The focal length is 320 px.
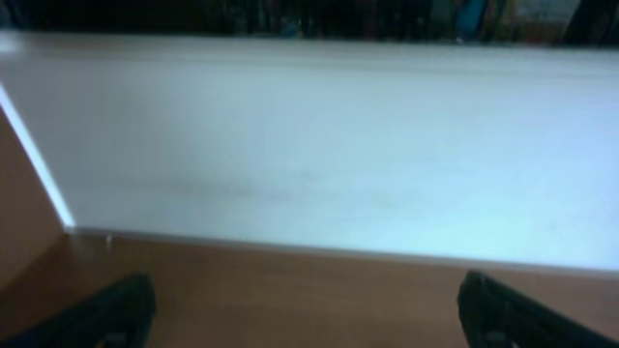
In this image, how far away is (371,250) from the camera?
639 millimetres

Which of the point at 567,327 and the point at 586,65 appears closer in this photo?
the point at 567,327

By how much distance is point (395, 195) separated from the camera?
1.865 ft

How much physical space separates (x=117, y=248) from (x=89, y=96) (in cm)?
30.6

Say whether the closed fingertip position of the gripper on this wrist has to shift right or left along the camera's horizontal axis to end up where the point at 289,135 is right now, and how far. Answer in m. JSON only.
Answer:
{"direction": "left", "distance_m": 0.035}

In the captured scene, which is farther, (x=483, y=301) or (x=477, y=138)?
(x=477, y=138)

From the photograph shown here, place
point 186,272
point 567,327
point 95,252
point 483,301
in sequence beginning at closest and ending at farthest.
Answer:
1. point 567,327
2. point 483,301
3. point 186,272
4. point 95,252

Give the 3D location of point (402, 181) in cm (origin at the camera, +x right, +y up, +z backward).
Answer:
(16.1, -1.1, -55.2)

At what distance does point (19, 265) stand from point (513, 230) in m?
0.920

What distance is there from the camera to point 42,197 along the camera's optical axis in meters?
0.621

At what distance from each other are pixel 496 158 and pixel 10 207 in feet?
2.786

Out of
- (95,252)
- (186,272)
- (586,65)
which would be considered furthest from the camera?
(95,252)

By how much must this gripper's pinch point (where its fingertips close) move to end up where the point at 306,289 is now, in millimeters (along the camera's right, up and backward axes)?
(-8, -171, -465)

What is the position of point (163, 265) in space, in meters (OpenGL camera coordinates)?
(-0.282, -0.174, -0.599)

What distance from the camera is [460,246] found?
2.004ft

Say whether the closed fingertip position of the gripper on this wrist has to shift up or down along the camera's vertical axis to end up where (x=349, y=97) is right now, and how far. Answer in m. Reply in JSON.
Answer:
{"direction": "up", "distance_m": 0.154}

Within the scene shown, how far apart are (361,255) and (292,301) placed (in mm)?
174

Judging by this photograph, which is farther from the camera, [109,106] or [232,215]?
[232,215]

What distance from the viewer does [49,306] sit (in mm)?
516

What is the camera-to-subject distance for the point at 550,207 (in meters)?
0.549

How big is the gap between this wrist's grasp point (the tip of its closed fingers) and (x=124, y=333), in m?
0.050

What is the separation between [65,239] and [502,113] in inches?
34.02

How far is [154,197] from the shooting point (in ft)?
2.050

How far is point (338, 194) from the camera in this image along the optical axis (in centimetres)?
57.9

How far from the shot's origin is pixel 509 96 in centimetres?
46.4

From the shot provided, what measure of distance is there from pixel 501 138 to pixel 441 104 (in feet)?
0.381

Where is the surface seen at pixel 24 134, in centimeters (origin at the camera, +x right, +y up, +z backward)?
(-52.7, 7.4, -57.1)
